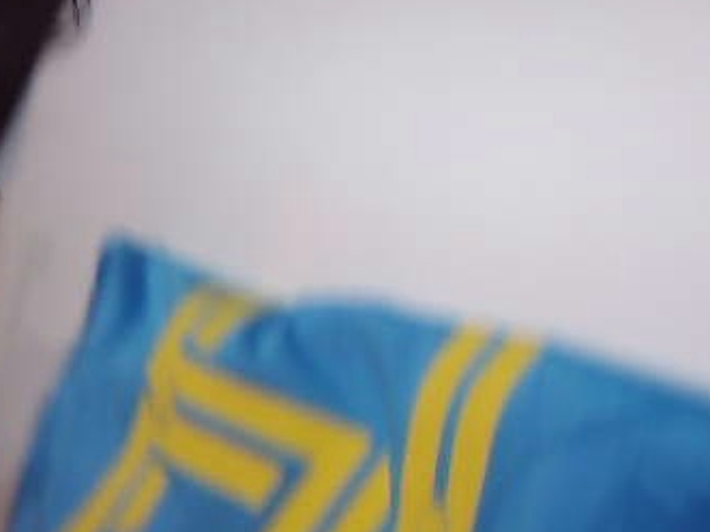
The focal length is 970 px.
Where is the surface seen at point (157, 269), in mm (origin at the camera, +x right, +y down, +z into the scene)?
(-92, 2, 472)

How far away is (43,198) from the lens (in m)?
0.674

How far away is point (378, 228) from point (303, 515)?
0.343ft

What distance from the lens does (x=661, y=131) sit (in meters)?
0.255

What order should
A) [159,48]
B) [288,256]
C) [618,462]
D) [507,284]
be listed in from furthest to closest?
[159,48]
[288,256]
[507,284]
[618,462]

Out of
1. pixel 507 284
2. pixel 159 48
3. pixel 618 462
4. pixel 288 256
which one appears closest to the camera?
pixel 618 462

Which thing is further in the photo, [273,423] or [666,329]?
[273,423]

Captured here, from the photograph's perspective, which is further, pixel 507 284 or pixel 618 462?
pixel 507 284

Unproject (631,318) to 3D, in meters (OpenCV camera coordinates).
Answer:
(0.070, 0.013, 0.242)

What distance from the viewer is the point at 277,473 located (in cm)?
31.9

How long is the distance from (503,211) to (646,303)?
0.068 meters

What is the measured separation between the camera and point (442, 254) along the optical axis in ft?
1.032

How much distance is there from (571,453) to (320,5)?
279mm

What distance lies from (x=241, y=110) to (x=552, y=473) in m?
0.295

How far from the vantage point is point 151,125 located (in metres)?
0.561

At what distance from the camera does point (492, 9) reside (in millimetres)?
336

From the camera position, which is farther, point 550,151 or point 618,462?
point 550,151

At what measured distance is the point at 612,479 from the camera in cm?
20.9

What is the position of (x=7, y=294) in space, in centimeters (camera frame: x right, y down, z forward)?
(-22.7, 2.0, 67.5)

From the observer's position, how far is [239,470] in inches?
13.07

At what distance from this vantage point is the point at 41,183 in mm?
688

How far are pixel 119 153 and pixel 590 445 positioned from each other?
1.404 ft

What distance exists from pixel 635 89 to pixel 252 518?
180 mm
